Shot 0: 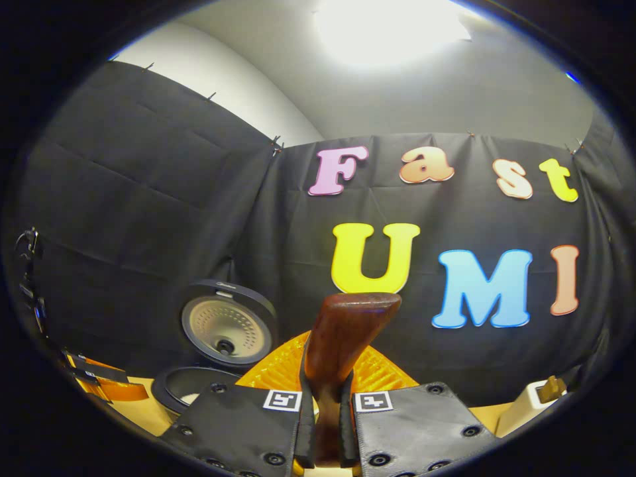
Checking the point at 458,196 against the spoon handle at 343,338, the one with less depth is the spoon handle at 343,338.
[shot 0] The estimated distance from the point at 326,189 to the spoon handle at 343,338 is 937 mm.
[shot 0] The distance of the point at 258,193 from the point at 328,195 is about 388 mm.
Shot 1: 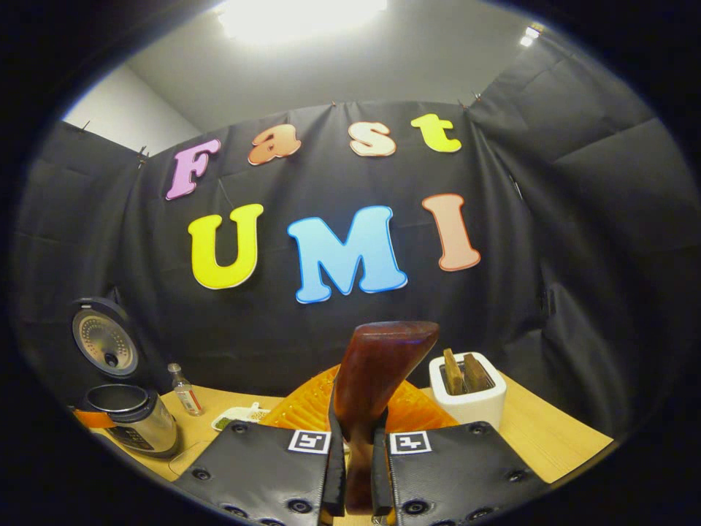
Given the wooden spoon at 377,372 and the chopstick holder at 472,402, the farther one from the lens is the chopstick holder.
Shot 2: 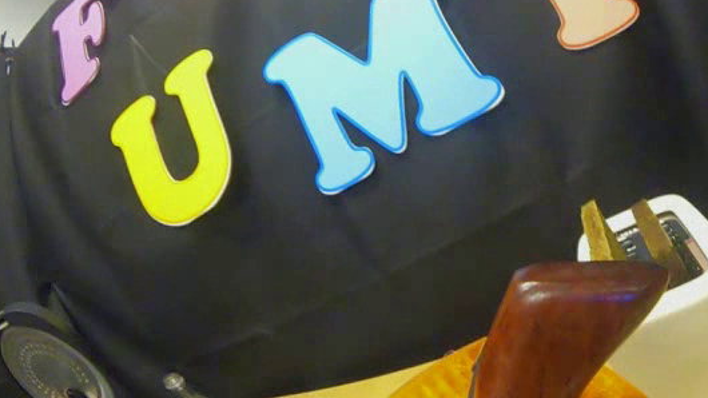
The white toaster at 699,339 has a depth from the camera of 206 mm.
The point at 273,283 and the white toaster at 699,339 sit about 704 mm from each other.
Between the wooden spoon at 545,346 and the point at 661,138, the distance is 690 mm.
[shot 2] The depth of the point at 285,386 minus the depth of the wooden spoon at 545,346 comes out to 785 mm.
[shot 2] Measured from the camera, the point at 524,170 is 627 mm away.
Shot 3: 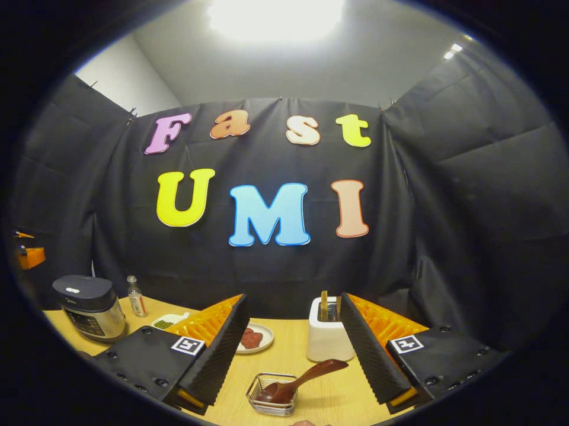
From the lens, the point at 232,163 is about 874 mm away.
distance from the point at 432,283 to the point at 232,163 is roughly 1132 mm
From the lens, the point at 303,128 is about 976 mm away.
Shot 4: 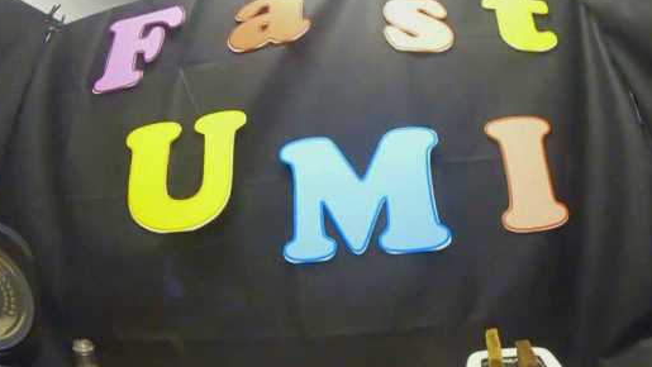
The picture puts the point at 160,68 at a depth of 1030 mm.
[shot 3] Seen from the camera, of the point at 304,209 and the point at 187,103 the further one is the point at 187,103.
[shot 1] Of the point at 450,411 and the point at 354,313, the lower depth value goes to the point at 450,411.
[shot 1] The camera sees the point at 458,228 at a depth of 751 mm.
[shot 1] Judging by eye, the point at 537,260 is 664 mm from the camera.
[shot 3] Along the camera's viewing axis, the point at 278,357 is 386 mm out.
